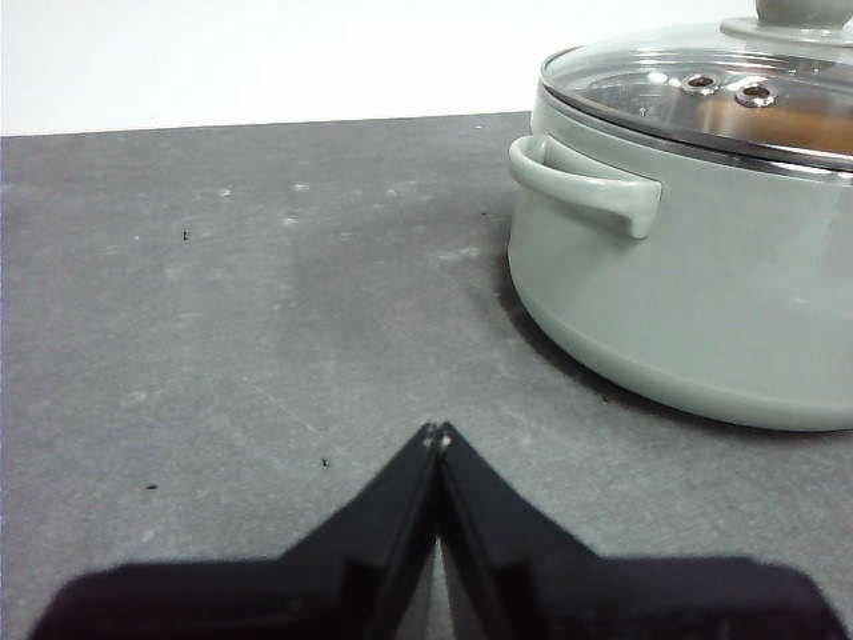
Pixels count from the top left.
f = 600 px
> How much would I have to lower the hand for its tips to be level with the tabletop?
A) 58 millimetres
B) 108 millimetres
B) 108 millimetres
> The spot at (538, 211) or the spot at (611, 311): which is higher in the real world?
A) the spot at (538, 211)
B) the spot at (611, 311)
A) the spot at (538, 211)
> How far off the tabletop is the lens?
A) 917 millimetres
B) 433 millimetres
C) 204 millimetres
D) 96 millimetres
C) 204 millimetres
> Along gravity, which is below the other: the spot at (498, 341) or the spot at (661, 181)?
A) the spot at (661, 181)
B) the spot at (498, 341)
B) the spot at (498, 341)
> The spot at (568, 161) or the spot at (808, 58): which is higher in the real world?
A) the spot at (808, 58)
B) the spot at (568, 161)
A) the spot at (808, 58)
